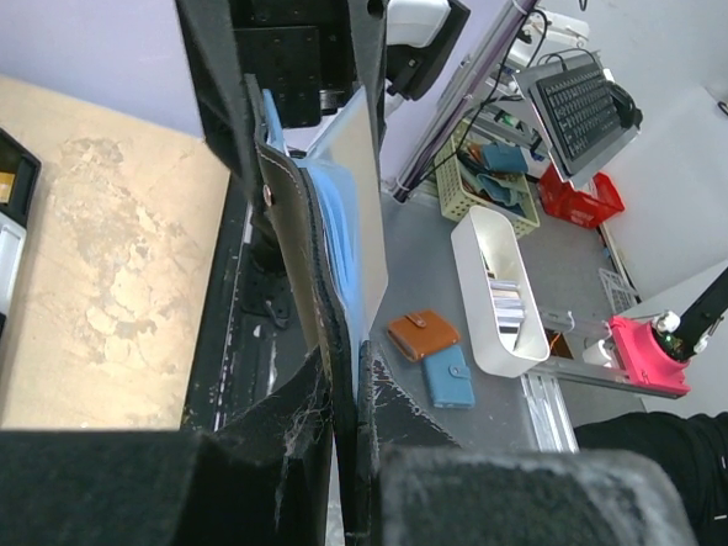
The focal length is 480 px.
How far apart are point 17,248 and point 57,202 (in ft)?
0.388

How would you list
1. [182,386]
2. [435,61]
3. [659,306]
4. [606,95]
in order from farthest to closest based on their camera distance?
1. [659,306]
2. [606,95]
3. [182,386]
4. [435,61]

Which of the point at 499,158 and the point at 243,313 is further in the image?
the point at 499,158

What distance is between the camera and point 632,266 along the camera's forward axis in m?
2.888

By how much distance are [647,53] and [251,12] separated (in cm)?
289.9

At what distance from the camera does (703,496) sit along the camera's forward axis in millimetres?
903

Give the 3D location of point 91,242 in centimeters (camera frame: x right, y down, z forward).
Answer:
(-36.8, -4.2, 65.3)

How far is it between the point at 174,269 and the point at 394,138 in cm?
48.2

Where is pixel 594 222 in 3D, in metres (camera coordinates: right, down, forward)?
(1.517, -0.332, 3.096)

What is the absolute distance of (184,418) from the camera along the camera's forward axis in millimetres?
575

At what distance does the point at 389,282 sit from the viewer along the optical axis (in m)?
0.840

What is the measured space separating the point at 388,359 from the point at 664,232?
2645mm

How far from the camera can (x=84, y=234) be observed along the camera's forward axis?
654 millimetres

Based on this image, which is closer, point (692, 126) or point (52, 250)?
point (52, 250)

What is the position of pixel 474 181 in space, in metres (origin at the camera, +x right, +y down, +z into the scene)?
(0.242, -0.199, 1.038)

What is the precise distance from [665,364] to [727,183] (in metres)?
2.081

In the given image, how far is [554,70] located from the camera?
757mm

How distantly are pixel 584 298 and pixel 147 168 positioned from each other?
2387 millimetres

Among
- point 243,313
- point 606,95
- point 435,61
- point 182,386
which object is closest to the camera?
point 435,61

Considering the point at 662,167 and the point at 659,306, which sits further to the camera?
the point at 662,167

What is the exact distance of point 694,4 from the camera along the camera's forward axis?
2.242 m

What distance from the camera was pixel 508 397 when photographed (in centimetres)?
80.0

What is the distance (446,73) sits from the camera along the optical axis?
2.716 feet
